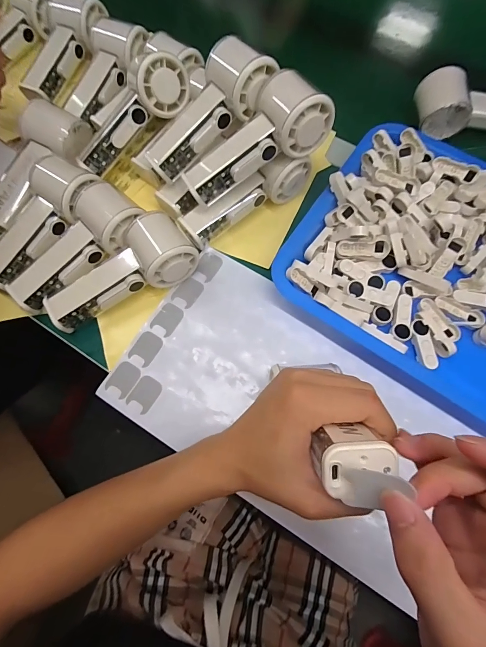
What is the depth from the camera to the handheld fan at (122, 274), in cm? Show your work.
Edges: (57, 328), (176, 225)
True size parallel to the image plane ≈ 15.9 cm
Apparent size = √((176 − 57)² + (328 − 225)²) = 157 px
Focal length ≈ 340 px
Distance = focal length × true size / apparent size = 340 × 15.9 / 157 = 34.4 cm
